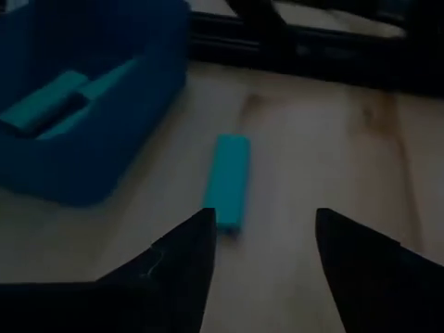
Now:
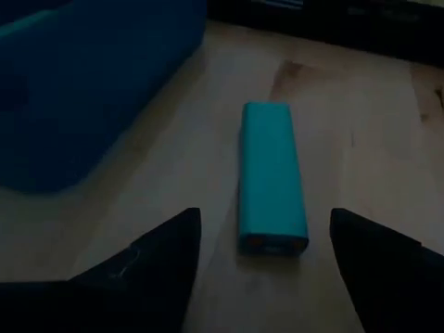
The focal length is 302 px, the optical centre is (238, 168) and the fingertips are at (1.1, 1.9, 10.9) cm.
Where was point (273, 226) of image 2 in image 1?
[224, 219]
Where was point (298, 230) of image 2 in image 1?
[239, 221]
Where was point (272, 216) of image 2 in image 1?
[224, 213]
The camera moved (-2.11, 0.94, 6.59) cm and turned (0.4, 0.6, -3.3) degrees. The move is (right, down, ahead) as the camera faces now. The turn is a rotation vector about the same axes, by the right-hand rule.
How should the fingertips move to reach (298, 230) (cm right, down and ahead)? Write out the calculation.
Match in image 1: (239, 221)
Lens distortion: small
Without the rotation = (239, 221) rotated by (-0.4, -0.6, 3.3) degrees = (233, 223)
Disparity in x = 233 − 298 = -65 px
Pixels from centre = 233 − 238 = -5 px
Depth = (focal length × move right − pixels from centre × move ahead) / disparity = (302 × (-2.11) − (-5) × 6.59) / (-65) = (-637.22 − (-32.95)) / (-65) = -604.27 / (-65) = 9.3 cm
Right of the camera = (x − centre x) × depth / focal length = (298 − 238) × 9.3 / 302 = 1.8 cm
Down from the camera = (y − centre y) × depth / focal length = (230 − 168) × 9.3 / 302 = 1.9 cm
From the fingertips = (right, down, depth) − fingertips = (1.8, 1.9, 9.3) − (1.1, 1.9, 10.9) = (0.7, 0.0, -1.6) cm
Would closing now pinch that exact spot? yes
